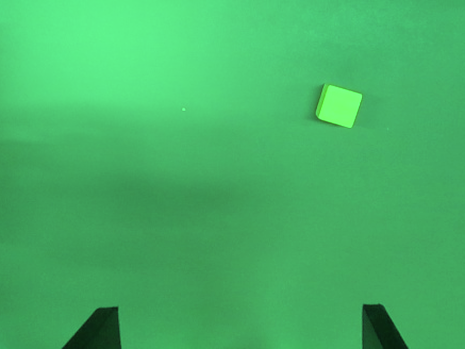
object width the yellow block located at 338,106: 5.7 centimetres
